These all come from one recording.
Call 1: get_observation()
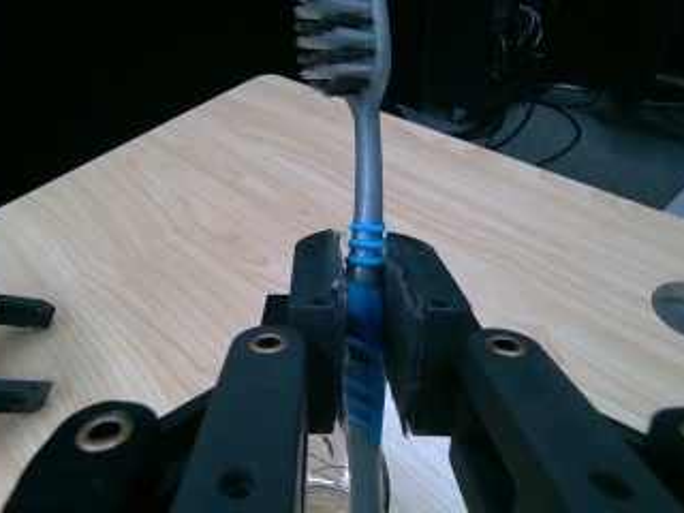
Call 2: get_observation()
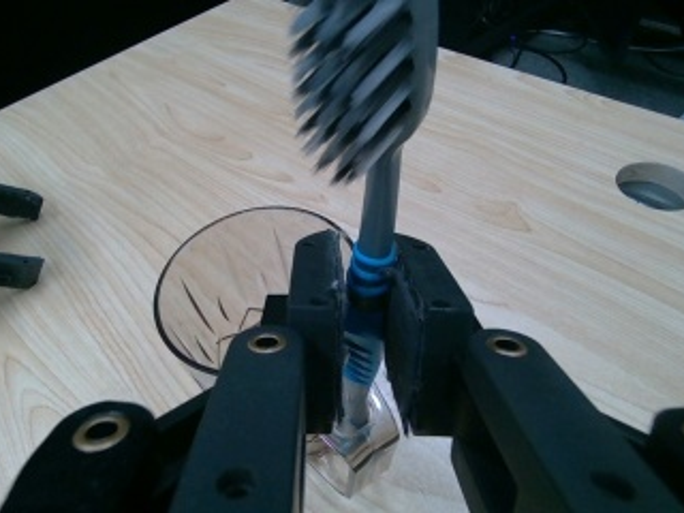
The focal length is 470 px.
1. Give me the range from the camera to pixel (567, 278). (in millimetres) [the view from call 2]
280 mm
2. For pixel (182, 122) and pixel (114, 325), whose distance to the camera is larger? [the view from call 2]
Pixel (182, 122)
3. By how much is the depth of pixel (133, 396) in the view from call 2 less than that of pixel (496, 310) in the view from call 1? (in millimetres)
71 mm
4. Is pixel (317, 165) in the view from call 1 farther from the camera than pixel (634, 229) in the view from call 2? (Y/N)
Y
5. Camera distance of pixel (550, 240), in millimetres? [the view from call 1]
362 mm
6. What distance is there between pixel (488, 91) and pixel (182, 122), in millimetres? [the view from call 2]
279 mm
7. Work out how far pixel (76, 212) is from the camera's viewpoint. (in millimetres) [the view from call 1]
447 mm
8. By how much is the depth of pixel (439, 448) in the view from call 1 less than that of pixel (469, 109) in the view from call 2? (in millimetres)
141 mm
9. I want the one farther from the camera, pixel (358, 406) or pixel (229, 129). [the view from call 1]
Pixel (229, 129)
